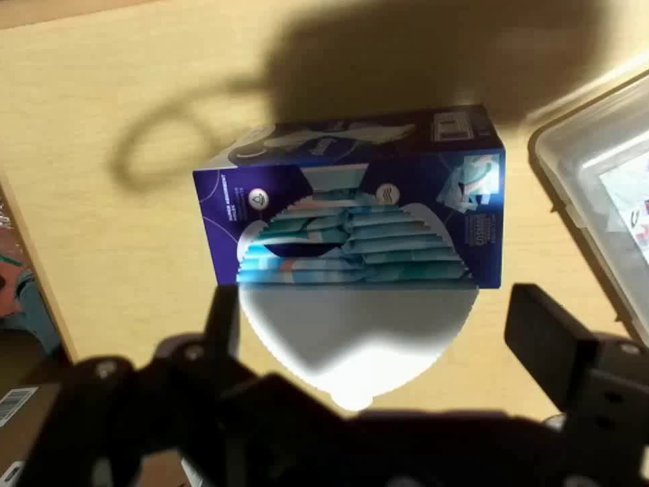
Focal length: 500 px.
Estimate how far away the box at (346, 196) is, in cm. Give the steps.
True size ≈ 20.0 cm
Opposite edges: (198, 196), (503, 196)
Size in the image = 503 - 198 = 305 px
Depth = focal length × true size / size in the image = 500 × 20.0 / 305 = 32.8 cm
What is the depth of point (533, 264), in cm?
45.4
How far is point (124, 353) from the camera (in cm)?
66.3
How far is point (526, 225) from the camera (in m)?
0.44
